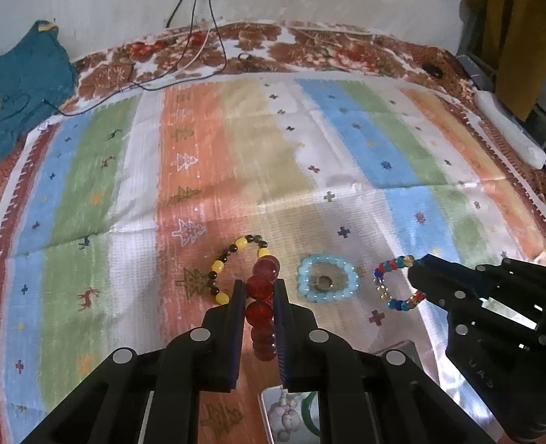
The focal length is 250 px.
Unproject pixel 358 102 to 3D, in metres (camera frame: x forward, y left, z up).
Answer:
(0.529, -0.208, 0.286)

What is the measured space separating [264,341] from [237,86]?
552mm

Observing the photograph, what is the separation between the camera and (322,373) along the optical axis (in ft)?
0.205

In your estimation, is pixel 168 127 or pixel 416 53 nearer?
pixel 168 127

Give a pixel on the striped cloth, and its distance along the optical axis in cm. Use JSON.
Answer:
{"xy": [356, 162], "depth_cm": 39.5}

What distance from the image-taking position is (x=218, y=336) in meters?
0.075

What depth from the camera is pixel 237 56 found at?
0.608 m

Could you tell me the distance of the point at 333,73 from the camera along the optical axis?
615 mm

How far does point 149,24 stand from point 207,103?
55.8cm

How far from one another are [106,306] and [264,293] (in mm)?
226

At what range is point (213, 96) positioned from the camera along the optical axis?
1.569 feet

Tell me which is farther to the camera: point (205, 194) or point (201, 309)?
point (205, 194)

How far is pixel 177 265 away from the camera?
270mm

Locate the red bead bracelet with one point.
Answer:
(263, 305)

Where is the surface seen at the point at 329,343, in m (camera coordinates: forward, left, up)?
(0.070, -0.018, -0.038)

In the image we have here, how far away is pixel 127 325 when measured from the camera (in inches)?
8.64

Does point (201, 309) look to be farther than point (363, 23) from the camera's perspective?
No

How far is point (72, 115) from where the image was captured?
0.445 metres

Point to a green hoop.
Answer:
(306, 407)

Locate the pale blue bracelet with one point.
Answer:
[328, 278]

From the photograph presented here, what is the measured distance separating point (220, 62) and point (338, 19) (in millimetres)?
557
